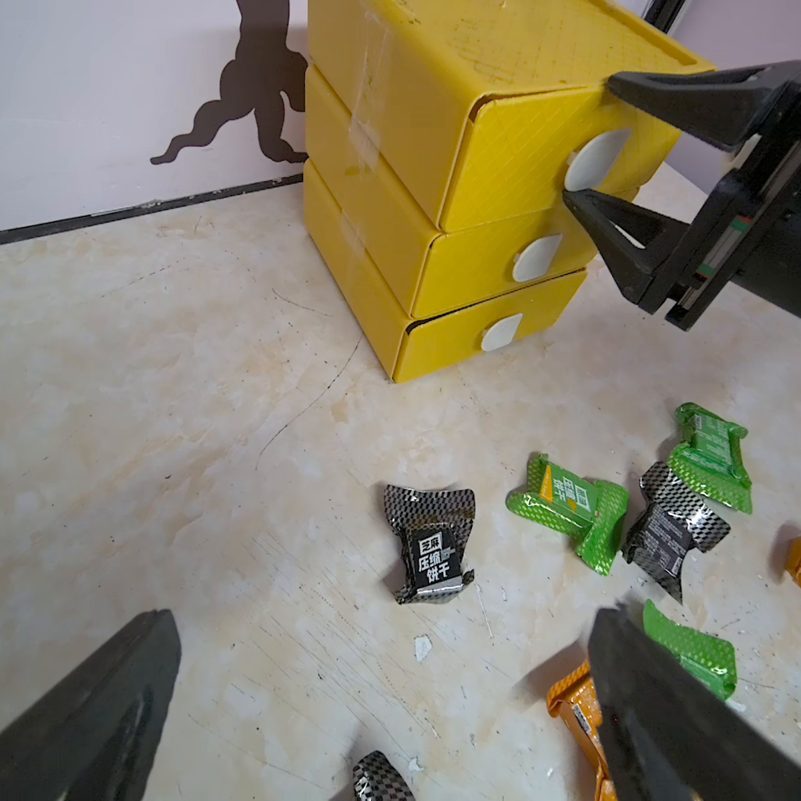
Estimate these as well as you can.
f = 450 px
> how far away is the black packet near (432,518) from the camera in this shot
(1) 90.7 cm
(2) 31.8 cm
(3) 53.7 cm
(2)
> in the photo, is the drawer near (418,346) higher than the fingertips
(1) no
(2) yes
(2)
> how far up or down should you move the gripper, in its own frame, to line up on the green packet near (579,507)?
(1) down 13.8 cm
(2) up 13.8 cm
(1)
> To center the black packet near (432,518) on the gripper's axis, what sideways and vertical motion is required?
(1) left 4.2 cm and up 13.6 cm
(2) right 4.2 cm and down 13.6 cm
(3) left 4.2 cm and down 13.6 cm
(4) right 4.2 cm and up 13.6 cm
(2)
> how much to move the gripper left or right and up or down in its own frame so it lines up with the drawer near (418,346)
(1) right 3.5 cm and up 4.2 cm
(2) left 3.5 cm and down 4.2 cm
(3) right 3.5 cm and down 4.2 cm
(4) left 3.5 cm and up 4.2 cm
(3)
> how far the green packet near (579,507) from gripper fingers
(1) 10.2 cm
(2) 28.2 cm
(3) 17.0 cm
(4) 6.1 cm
(2)
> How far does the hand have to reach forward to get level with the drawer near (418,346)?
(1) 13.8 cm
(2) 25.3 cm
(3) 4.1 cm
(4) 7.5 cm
(2)
